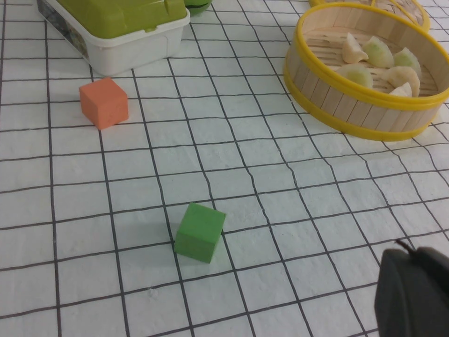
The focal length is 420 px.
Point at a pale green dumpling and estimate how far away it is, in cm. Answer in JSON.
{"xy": [375, 48], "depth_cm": 61.0}
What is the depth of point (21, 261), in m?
0.35
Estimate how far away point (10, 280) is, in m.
0.34
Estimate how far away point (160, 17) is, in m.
0.50
